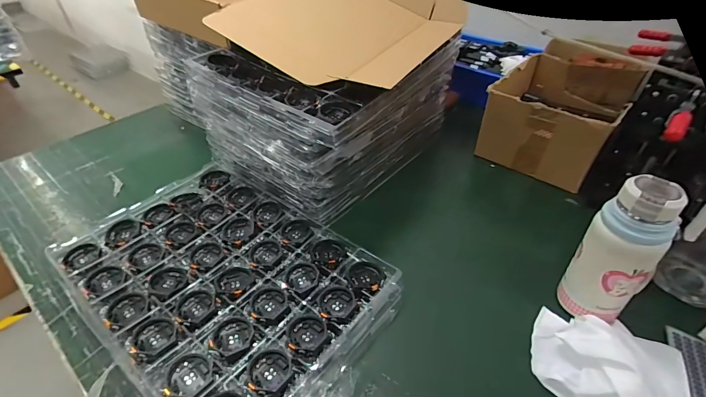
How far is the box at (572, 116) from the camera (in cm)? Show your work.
Endpoints: (489, 86), (612, 132)
Real size ≈ 28.5 cm
Apparent size = sqrt((612 - 489)^2 + (132 - 86)^2) = 131 px
Focal length ≈ 360 px
Distance = focal length * real size / apparent size = 360 * 28.5 / 131 = 78.3 cm
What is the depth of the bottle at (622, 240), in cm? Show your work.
Endpoints: (655, 176), (577, 316)
Real size ≈ 19.1 cm
Apparent size = sqrt((655 - 577)^2 + (316 - 176)^2) = 160 px
Distance = focal length * real size / apparent size = 360 * 19.1 / 160 = 43.0 cm
